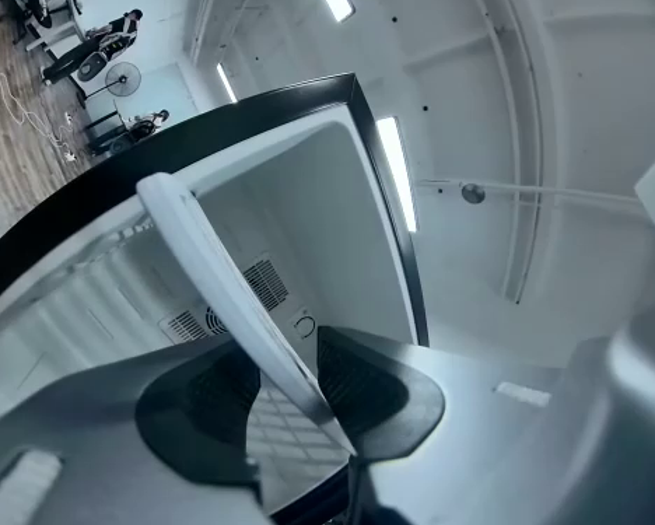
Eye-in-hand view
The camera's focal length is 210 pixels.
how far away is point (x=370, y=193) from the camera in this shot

14.1 centimetres

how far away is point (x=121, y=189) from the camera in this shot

5.5 centimetres

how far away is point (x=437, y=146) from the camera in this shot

213.6 centimetres

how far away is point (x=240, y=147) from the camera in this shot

8.3 centimetres

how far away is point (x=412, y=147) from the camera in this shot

233.9 centimetres

